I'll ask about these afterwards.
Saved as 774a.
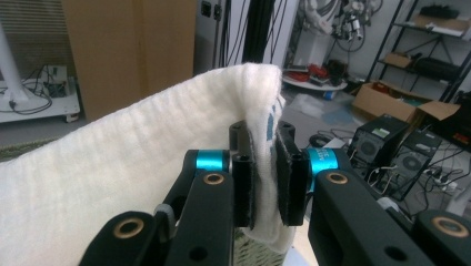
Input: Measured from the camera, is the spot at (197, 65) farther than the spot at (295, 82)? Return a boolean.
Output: False
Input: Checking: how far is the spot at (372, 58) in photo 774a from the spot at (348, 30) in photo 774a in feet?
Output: 1.7 feet
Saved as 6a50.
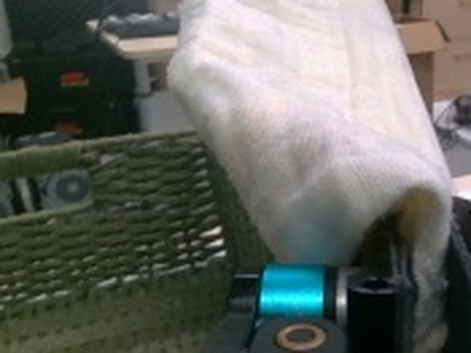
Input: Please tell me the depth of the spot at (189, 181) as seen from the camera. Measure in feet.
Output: 1.5 feet
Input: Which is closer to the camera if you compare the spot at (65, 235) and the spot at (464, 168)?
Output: The spot at (65, 235)
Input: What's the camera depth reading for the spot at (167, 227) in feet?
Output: 1.5 feet
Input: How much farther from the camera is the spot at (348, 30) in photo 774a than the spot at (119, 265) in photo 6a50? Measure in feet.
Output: 6.7 feet
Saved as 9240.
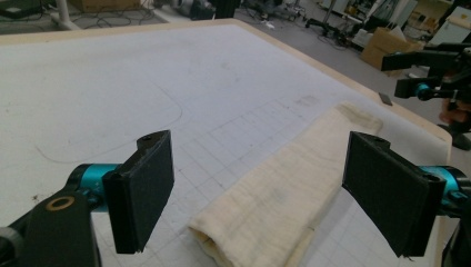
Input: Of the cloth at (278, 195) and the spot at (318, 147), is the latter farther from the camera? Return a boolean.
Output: True
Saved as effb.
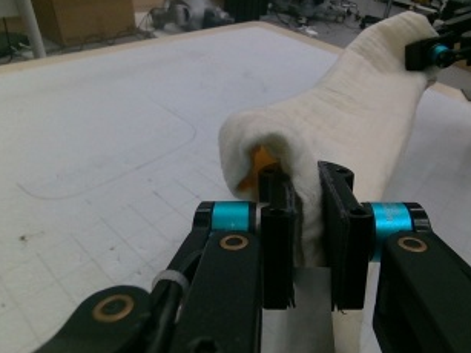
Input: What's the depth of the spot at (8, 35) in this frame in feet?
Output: 6.6 feet
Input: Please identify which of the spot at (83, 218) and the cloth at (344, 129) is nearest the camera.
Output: The cloth at (344, 129)
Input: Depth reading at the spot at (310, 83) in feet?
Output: 1.4 feet
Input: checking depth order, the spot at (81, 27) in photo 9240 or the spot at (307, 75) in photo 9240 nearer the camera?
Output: The spot at (307, 75) in photo 9240
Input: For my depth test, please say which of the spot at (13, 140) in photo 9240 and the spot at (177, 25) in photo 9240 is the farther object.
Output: The spot at (177, 25) in photo 9240
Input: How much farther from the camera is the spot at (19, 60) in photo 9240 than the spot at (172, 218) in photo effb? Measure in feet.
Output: 0.2 feet
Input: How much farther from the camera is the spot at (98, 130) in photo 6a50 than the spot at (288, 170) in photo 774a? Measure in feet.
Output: 9.4 feet
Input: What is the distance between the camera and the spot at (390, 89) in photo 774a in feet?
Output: 7.8 feet
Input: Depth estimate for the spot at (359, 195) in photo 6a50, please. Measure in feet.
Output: 0.3 feet
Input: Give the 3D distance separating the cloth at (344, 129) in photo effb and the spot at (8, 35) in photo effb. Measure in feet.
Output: 7.8 feet
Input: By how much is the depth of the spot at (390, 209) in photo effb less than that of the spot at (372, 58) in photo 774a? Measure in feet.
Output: 8.8 feet
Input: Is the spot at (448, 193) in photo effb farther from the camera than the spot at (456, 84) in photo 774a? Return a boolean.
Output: False
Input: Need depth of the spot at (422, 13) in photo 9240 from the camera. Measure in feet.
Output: 10.8 feet
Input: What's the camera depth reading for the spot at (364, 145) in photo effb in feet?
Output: 0.6 feet
